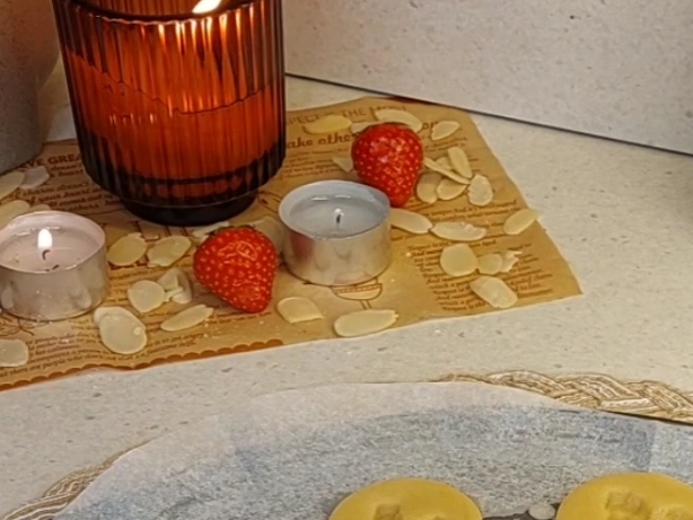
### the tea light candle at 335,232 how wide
3.7 cm

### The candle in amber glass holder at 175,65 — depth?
77.4 cm

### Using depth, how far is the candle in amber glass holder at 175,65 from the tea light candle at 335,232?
7.3 cm

